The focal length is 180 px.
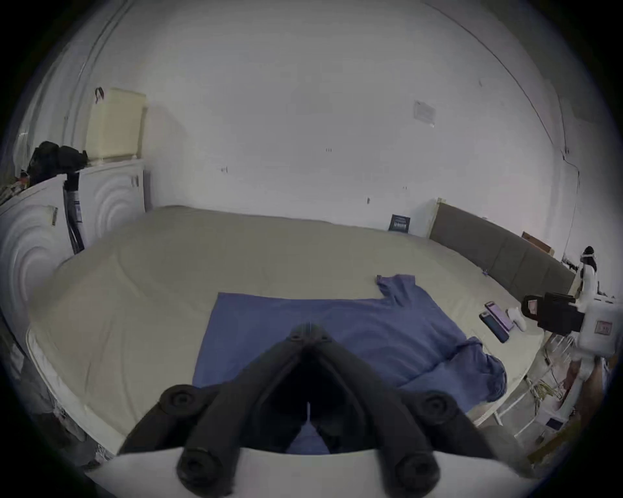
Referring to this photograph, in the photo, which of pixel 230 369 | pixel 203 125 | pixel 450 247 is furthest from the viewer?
pixel 450 247

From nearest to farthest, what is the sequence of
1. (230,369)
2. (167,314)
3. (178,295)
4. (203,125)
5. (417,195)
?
1. (230,369)
2. (167,314)
3. (178,295)
4. (203,125)
5. (417,195)

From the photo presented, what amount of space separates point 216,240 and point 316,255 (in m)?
0.391

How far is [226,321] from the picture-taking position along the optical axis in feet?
1.087

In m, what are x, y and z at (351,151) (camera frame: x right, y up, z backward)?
(0.252, 0.629, -1.059)

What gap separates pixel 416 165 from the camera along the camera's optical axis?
1.129 m

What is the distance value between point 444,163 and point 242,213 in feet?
5.202

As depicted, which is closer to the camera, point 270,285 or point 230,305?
point 230,305

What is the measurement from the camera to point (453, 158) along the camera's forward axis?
43.75 inches

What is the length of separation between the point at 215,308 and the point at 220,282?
0.312 feet

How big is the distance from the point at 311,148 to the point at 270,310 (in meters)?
0.998

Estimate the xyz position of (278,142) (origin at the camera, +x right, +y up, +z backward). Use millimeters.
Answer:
(-205, 653, -991)

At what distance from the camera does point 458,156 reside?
110.6 centimetres

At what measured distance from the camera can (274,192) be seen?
1.115 meters

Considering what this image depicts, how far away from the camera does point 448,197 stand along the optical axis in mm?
1255

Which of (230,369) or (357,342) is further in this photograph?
(357,342)

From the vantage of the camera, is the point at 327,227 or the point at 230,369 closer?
the point at 230,369

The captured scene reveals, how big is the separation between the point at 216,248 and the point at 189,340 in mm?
384

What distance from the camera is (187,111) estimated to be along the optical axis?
0.798m

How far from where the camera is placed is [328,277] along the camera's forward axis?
55.2 cm

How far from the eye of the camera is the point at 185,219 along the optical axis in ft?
2.678

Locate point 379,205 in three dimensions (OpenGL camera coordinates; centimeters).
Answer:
(48.4, 31.5, -123.3)

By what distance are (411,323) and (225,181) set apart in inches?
47.60
